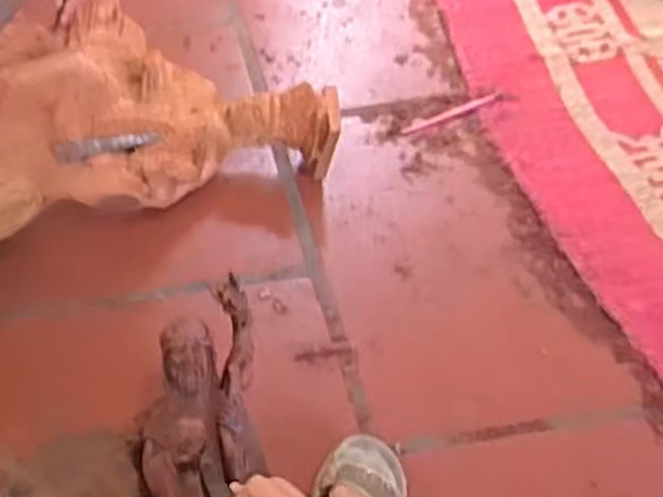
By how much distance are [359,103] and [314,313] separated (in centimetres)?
37.9

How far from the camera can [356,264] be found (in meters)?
0.988

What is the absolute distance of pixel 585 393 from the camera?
35.52 inches

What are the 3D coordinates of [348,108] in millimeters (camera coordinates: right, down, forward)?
(16, -202, 1164)

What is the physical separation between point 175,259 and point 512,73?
585 millimetres

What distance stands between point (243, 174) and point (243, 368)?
0.429 metres

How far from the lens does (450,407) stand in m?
0.880

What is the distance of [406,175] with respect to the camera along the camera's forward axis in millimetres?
1085

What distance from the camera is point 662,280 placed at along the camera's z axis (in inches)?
39.45

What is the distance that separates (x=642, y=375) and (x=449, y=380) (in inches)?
8.03

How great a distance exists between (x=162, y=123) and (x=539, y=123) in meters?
0.522

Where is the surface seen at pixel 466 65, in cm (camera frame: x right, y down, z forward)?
(18.6, -26.6, 122.2)

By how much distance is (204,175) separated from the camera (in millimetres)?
993

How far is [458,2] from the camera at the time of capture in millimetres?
1312

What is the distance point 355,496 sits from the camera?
712 mm

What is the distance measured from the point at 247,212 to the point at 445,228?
252 millimetres

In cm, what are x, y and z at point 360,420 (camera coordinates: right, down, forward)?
(2.8, 18.9, 84.4)

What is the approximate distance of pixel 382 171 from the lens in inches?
42.77
